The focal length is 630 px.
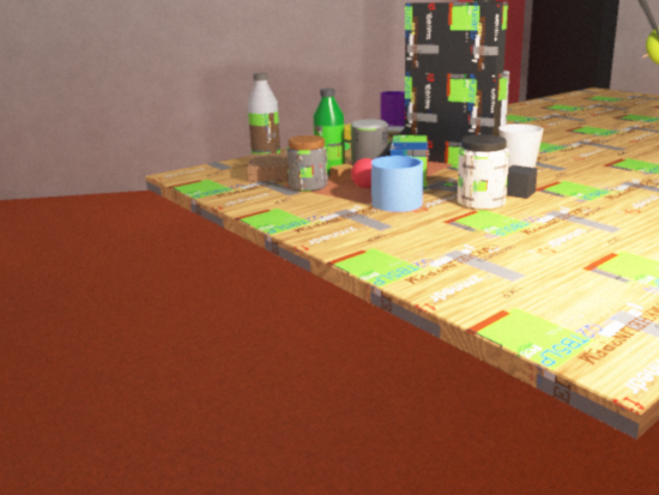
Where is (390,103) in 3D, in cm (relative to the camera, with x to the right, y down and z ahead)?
(15.9, -37.8, 162.0)

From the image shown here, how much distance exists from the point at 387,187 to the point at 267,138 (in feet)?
1.29

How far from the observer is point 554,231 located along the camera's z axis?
952 millimetres

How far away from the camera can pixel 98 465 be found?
1676 mm

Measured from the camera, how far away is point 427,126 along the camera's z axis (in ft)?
4.39

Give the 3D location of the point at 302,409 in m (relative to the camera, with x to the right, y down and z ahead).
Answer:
(-0.075, 0.463, 1.844)

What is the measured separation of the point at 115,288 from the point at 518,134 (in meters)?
1.96

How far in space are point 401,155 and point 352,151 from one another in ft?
0.40

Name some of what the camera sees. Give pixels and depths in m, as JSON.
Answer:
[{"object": "mug", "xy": [397, 183], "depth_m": 1.045}, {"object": "box", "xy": [267, 167], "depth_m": 1.253}, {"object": "ball", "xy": [362, 173], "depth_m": 1.163}]

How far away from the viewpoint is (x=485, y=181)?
1030 millimetres

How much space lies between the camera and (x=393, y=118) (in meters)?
1.63

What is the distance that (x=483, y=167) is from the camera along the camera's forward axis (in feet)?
3.35

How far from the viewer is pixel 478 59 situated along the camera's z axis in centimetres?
123.2

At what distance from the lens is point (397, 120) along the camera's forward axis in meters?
1.64

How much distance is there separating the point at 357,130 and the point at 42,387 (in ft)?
4.56

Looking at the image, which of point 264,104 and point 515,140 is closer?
point 515,140
